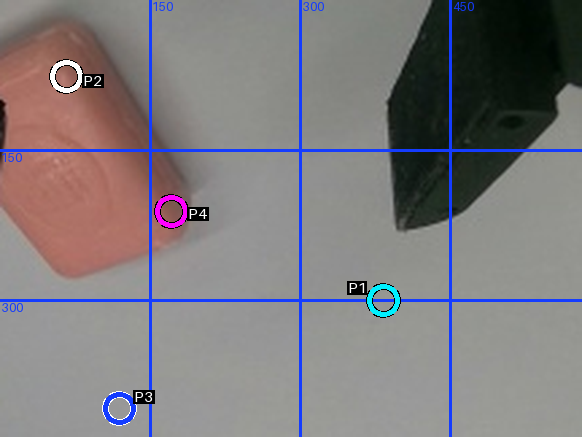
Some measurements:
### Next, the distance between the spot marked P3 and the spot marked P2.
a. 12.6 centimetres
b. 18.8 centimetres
b

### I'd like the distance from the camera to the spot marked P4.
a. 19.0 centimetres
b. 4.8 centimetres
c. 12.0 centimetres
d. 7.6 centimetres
a

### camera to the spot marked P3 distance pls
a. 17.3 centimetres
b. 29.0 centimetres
b

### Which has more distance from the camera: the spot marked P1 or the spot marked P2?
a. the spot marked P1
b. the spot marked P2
a

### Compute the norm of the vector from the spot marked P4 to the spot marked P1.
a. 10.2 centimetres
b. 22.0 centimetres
a

